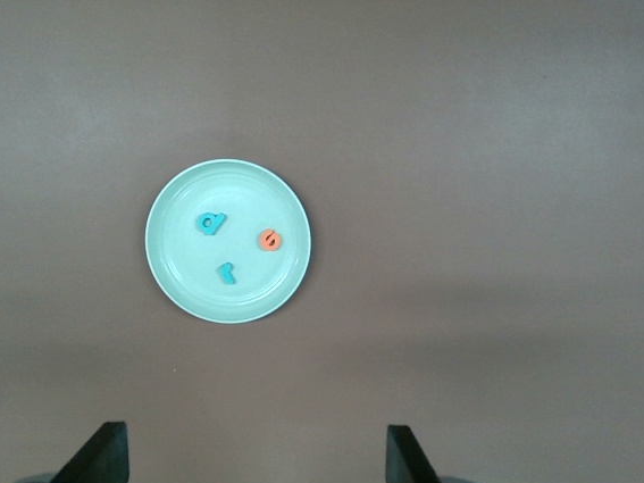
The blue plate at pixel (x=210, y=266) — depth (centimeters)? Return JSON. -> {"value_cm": 55.2}
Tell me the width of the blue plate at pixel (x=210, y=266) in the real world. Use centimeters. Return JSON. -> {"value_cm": 19.8}
